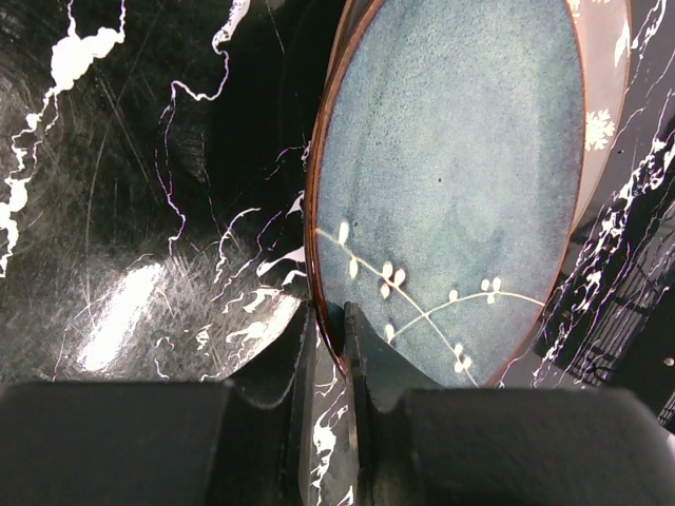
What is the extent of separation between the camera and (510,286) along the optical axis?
235 millimetres

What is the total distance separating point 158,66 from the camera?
151 mm

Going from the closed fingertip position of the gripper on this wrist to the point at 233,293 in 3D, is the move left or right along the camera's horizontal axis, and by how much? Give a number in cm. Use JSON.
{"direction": "left", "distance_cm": 4.9}

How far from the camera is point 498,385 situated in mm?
348

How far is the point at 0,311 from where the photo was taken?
0.497 feet

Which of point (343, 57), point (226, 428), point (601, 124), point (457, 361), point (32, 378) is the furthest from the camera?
point (601, 124)

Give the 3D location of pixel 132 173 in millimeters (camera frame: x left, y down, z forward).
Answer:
(80, -32, 159)

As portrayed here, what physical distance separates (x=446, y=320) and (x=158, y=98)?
0.162 m

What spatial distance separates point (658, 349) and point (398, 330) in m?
0.388

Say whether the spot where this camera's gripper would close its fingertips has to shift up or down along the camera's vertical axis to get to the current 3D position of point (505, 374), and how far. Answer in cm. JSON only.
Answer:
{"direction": "down", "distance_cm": 8.4}

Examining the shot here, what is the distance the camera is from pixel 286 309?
21.7 centimetres

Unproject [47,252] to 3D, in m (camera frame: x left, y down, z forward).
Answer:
(0.109, -0.002, 0.153)

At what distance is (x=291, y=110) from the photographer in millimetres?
183

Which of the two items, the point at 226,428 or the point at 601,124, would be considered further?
the point at 601,124

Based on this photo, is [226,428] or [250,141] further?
[250,141]

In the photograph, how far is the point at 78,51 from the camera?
138mm

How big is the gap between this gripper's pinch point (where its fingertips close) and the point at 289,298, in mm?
71

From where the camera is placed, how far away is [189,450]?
0.123 feet

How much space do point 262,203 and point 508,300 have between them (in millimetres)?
148

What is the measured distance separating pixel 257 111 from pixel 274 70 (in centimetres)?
1.9

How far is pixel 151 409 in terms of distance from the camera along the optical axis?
0.107 feet

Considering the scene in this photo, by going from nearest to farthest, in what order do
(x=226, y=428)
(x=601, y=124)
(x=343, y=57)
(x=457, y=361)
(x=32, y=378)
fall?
(x=226, y=428), (x=343, y=57), (x=32, y=378), (x=457, y=361), (x=601, y=124)

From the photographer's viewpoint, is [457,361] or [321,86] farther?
[457,361]

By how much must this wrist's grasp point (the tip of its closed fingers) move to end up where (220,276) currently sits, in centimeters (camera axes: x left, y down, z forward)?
(5.3, -1.0, 4.3)

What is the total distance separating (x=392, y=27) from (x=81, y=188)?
0.131 meters

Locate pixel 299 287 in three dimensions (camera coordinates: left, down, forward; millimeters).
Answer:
(21, 16, 216)

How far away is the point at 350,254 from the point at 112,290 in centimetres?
10.1
